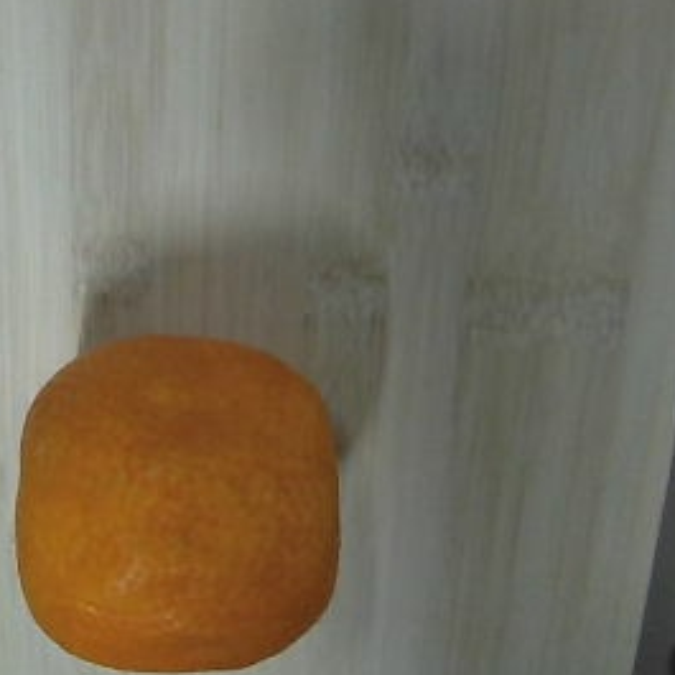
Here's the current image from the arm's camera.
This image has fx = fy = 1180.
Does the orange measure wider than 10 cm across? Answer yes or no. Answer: No.
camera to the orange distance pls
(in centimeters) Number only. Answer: 21.1
